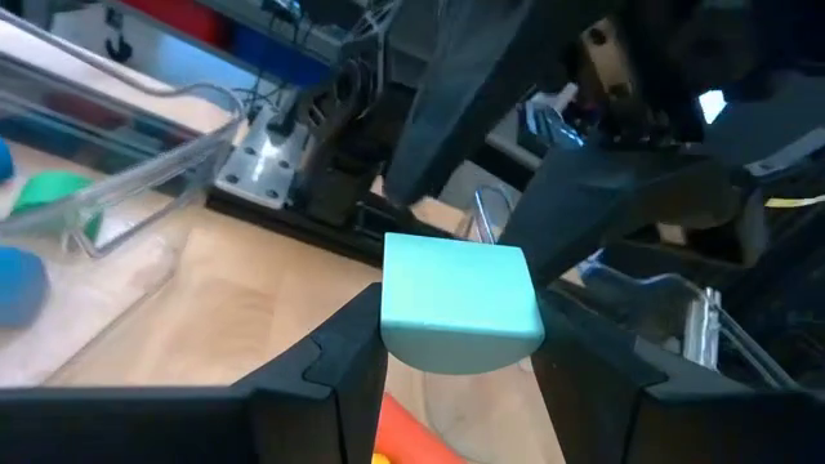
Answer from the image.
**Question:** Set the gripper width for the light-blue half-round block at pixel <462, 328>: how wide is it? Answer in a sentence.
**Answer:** It measures about 35 millimetres.

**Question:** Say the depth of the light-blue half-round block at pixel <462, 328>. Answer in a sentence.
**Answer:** It's roughly 87 millimetres from the lens.

